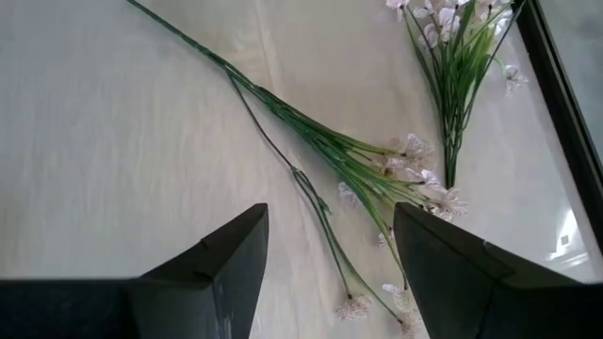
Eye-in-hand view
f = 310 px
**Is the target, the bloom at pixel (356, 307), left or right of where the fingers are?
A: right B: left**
A

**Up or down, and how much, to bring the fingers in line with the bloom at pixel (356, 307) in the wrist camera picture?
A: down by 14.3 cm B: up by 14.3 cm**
A

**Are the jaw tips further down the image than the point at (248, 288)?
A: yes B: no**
B

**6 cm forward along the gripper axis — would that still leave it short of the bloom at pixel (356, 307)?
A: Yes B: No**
A

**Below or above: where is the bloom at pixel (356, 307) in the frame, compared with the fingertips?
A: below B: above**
A

